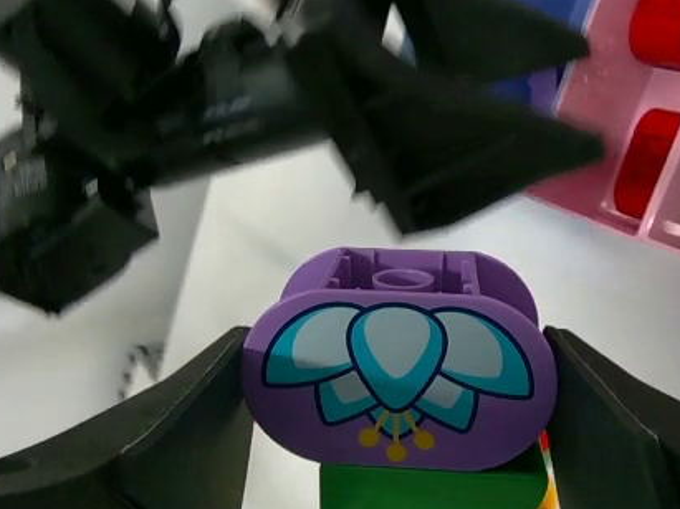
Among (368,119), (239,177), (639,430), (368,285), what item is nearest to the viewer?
(639,430)

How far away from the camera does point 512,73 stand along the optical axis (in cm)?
30.1

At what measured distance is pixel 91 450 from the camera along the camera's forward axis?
0.083m

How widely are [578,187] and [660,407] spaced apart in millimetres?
289

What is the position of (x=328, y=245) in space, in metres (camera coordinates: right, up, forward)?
(-0.009, 0.009, 0.610)

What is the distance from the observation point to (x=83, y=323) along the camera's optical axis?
3.075 ft

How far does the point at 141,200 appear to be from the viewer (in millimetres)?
308

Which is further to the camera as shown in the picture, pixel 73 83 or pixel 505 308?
pixel 73 83

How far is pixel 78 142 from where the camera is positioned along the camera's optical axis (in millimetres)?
271

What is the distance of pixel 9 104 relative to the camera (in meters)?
0.780

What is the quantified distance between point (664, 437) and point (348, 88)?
160mm

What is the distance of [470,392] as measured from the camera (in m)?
0.125

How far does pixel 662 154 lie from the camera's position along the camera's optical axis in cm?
32.6

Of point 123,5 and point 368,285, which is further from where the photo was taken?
point 123,5

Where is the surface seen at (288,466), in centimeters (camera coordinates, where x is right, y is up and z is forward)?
(-4.7, -20.0, 62.3)

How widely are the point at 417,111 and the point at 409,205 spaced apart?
3.8 centimetres

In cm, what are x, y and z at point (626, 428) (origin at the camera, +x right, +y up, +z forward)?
(4.0, -2.4, 8.6)

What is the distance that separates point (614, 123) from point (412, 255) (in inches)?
10.12

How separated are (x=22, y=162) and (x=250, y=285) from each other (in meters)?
0.432

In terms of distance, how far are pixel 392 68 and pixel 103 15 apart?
0.105m

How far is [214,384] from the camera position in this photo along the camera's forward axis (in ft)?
0.367

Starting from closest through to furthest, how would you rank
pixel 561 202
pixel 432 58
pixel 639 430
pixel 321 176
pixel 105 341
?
1. pixel 639 430
2. pixel 432 58
3. pixel 561 202
4. pixel 321 176
5. pixel 105 341

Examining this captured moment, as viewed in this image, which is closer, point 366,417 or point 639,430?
point 639,430
